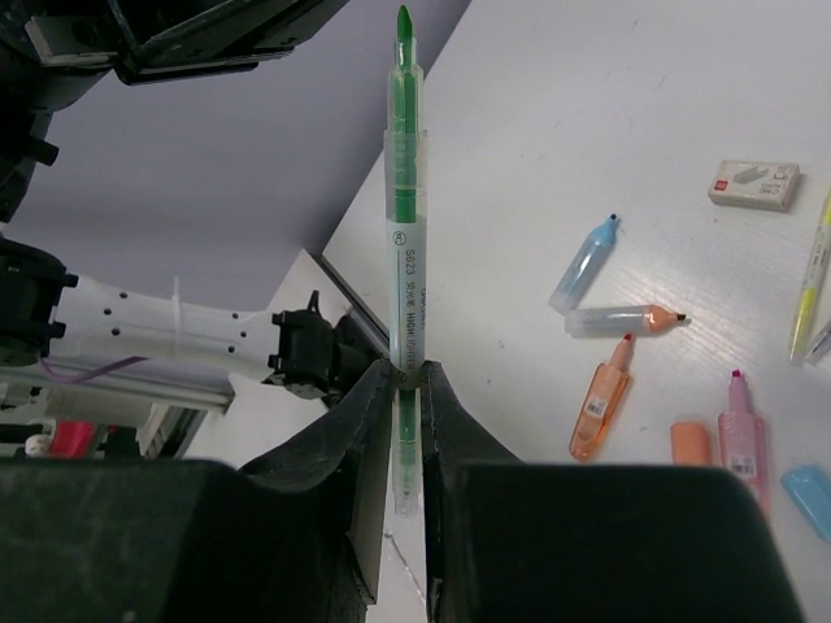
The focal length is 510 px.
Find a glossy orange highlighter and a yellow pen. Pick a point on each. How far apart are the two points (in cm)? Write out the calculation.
Glossy orange highlighter: pixel (610, 382), depth ≈ 42.3 cm
Yellow pen: pixel (812, 284), depth ≈ 35.2 cm
Offset across the image ≈ 14.0 cm
Depth offset = 42.3 − 35.2 = 7.1 cm
Total distance = √(offset across the image² + depth offset²) = √(14.0² + 7.1²) = 15.7 cm
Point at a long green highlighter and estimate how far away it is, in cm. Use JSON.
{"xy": [405, 139], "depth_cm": 11.4}
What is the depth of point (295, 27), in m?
0.15
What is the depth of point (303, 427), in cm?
71.3
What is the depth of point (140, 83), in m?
0.15
